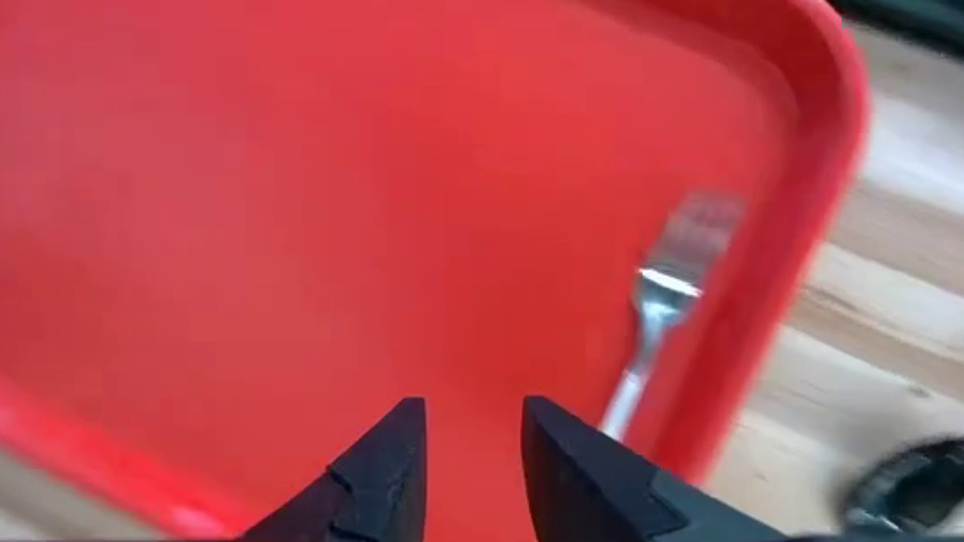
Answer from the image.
Q1. To move the fork at [689, 247] off the picture by the shortest route, should it be slid right or left?
A1. right

Q2. After a pan to centre the fork at [689, 247] that goes twice as far as needed, on which side of centre does the fork at [689, 247] end up, left or right?
A2. left

